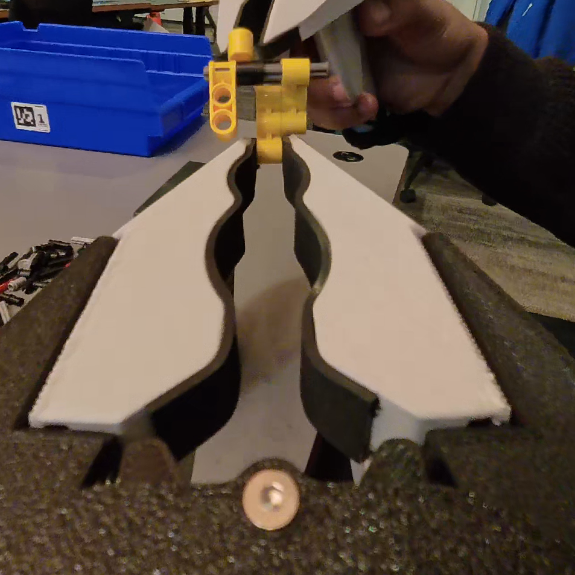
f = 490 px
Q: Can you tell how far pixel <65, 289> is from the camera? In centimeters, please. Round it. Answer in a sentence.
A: Measured from the camera, pixel <65, 289> is 8cm away.
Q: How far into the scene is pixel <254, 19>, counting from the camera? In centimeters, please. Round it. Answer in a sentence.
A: The estimated depth of pixel <254, 19> from the camera is 17cm.
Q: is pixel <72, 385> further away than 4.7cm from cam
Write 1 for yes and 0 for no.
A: 1
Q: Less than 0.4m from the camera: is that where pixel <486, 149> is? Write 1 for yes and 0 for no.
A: 1
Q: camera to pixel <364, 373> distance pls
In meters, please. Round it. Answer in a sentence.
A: Looking through the camera, pixel <364, 373> is about 0.07m away.
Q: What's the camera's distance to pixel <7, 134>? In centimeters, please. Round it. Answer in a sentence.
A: Pixel <7, 134> appears at a camera distance of 50cm.
